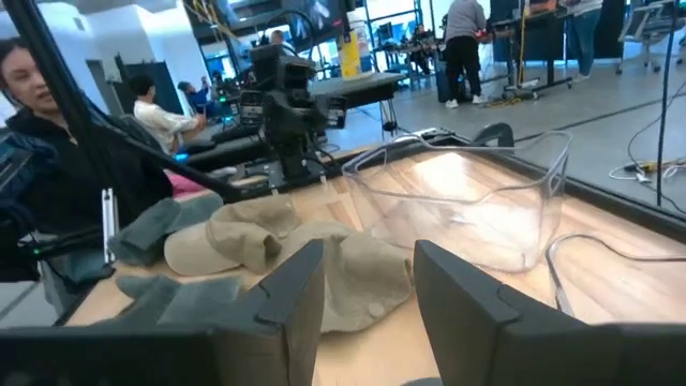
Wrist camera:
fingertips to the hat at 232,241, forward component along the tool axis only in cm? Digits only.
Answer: 32.8
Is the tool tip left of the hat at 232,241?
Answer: No.
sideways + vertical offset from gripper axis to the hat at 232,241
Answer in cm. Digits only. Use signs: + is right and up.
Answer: (-16.0, -17.2)
